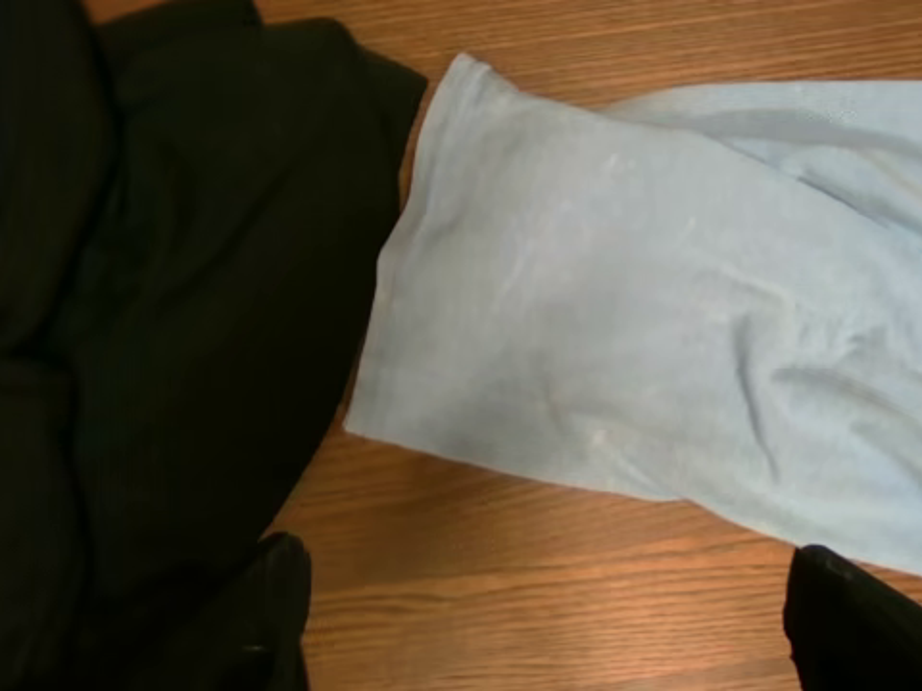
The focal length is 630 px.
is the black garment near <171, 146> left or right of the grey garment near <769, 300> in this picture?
left
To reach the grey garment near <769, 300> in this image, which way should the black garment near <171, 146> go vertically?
down
